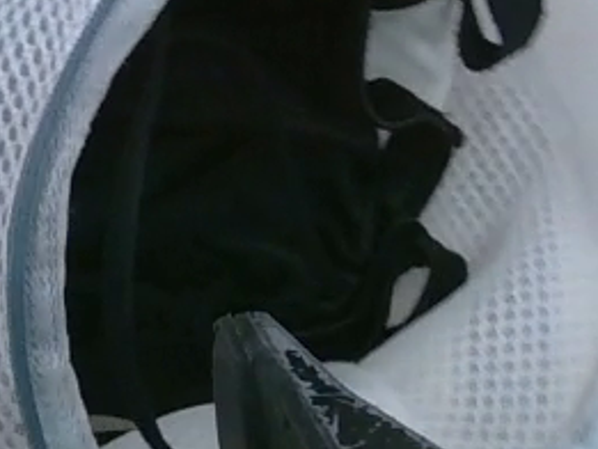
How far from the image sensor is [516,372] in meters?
0.211

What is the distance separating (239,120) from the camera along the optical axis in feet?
0.623

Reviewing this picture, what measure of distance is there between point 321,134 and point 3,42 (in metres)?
0.074

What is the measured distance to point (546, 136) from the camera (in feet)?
0.697

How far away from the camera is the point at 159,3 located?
13.8cm

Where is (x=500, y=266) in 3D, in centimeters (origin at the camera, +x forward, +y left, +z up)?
(21.6, -4.1, -0.8)

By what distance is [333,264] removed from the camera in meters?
0.207

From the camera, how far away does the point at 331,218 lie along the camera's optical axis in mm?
204

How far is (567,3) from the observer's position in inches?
7.86

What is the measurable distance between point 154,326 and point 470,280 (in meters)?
0.070

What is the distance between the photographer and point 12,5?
14.9 cm

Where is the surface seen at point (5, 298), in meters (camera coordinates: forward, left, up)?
(0.137, 0.042, -0.011)

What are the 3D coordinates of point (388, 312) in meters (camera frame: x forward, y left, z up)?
(0.217, -0.018, -0.018)

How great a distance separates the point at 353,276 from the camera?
8.29 inches
